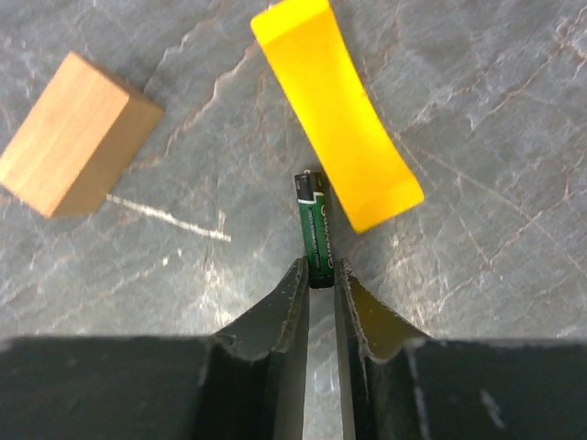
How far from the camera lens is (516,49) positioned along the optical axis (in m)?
0.14

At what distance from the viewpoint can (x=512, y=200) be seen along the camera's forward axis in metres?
0.14

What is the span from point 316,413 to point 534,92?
15.0 cm

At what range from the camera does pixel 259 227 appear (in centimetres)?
15.5

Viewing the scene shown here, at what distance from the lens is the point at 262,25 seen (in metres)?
0.12

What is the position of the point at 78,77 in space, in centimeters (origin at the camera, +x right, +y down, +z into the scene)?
(-6.8, -4.6, 13.2)

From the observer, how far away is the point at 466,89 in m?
0.14

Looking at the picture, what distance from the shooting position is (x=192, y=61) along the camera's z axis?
0.499ft

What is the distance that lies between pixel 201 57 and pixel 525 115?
122mm

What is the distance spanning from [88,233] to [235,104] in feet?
0.25

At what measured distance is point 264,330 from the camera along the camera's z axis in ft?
0.27

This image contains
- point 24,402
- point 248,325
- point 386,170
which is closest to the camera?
point 24,402

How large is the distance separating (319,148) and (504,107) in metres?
0.07

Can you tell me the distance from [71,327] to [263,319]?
116mm

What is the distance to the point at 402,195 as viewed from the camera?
0.13 meters

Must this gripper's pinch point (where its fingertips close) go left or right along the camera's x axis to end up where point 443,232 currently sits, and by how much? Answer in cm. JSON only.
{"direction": "right", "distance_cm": 4.6}

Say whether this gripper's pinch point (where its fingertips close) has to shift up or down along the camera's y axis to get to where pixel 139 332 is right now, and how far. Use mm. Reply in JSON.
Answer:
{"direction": "down", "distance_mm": 28}

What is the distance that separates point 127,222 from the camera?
0.528 ft

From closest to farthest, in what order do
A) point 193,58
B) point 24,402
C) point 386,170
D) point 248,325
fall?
point 24,402
point 248,325
point 386,170
point 193,58

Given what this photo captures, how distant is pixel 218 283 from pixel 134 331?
41 millimetres

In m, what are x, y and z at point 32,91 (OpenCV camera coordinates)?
(-0.100, -0.050, 0.160)

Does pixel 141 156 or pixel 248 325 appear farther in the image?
pixel 141 156

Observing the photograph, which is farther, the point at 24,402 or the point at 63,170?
the point at 63,170

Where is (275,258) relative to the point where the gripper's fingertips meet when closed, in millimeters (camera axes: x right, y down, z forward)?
(-18, -2, 6)

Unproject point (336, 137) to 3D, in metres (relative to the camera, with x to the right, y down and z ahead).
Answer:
(0.015, -0.028, 0.134)

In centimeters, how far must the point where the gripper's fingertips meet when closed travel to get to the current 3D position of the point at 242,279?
3.2
